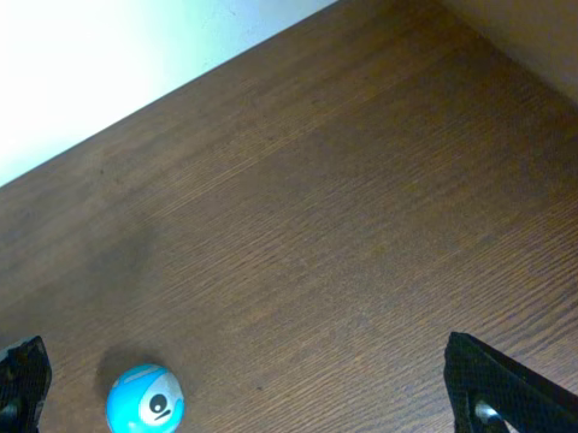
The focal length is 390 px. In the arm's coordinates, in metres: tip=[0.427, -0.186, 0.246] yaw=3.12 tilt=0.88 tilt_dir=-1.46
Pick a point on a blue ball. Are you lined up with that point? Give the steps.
Blue ball: at (147, 404)
Spot straight below the gripper: (286, 385)
Offset right in the picture ≈ -0.098 m
Offset up in the picture ≈ -0.014 m
Picture right, in the arm's axes = (cos(yaw), sin(yaw)) = (cos(3.12), sin(3.12)) = (-1.000, 0.022)
Picture up, in the arm's axes = (-sin(yaw), cos(yaw)) = (-0.022, -1.000)
Move = offset right × picture right + offset up × picture up = -0.098 × (-1.000, 0.022) + (-0.014) × (-0.022, -1.000) = (0.098, 0.012) m
Goal = tip + move = (0.427, -0.186) + (0.098, 0.012) = (0.525, -0.174) m
Distance to move = √(0.098² + 0.012²) = 0.099 m
Lined up (within 0.02 m)? 0.099 ≥ 0.02, so no
